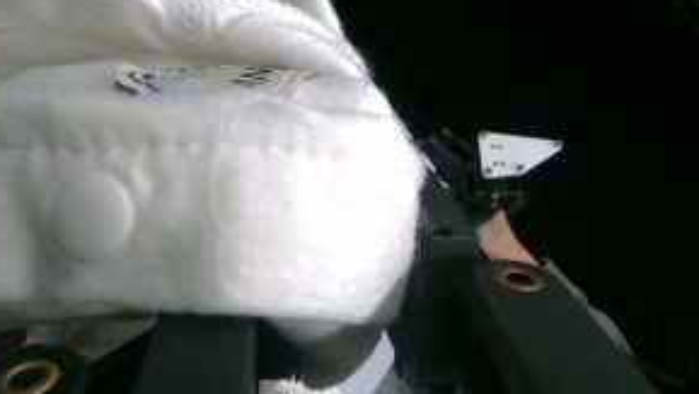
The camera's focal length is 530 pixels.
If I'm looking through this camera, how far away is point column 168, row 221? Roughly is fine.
7 cm.
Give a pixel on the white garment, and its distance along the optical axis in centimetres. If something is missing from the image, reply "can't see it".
column 78, row 199, 6 cm
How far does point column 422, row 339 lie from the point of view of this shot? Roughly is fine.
8 cm.
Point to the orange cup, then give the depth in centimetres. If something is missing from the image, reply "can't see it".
can't see it
